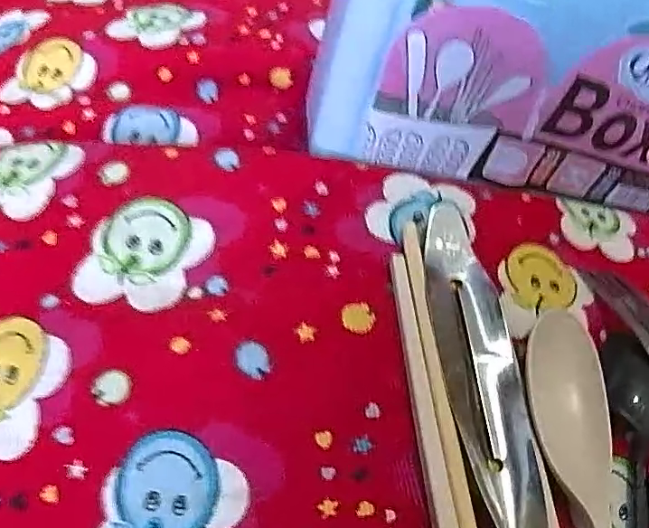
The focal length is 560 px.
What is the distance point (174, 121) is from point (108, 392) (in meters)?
0.114

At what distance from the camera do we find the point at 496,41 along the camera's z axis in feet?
0.505

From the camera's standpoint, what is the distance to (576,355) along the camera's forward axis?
0.483 ft

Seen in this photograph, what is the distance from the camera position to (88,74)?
207mm

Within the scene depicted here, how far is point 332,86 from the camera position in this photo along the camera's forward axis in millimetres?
180

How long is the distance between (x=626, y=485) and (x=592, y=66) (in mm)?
132

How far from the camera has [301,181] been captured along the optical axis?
0.180m

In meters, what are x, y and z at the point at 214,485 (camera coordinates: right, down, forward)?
(-0.027, 0.049, 0.122)

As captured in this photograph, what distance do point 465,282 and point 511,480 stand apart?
5.6cm

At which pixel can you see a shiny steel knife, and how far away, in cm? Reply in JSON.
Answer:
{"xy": [477, 361], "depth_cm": 13.9}

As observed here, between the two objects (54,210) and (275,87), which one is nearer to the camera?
(54,210)

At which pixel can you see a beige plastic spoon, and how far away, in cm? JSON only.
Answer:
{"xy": [568, 397], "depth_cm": 13.9}

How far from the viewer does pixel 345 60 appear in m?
0.171

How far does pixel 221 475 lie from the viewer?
0.123m

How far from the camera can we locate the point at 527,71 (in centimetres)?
16.2

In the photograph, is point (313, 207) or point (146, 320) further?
point (313, 207)

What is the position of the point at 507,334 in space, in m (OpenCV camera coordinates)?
(0.049, 0.018, 0.145)

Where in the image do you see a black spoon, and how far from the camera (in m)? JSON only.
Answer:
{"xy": [635, 397], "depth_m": 0.143}

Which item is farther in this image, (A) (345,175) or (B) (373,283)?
(A) (345,175)

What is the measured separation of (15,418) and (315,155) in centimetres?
13.2
